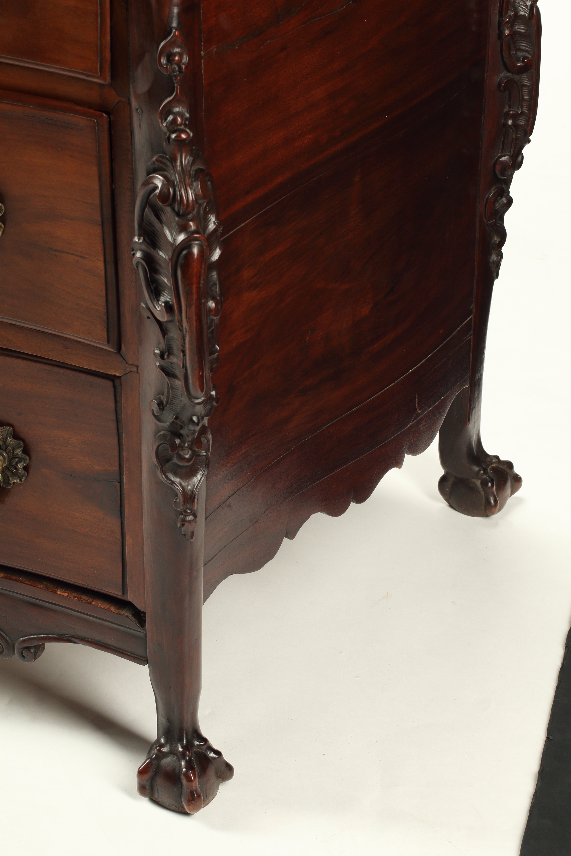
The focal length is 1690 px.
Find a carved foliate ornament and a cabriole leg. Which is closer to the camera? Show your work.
Carved foliate ornament: at (181, 291), depth ≈ 134.0 cm
Cabriole leg: at (178, 684), depth ≈ 153.2 cm
Compare the depths: 134.0 < 153.2
Answer: carved foliate ornament
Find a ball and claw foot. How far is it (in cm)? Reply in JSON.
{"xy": [182, 774], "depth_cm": 154.0}
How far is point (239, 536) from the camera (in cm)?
160.8
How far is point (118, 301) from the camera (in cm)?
139.9
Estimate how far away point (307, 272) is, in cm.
154.3
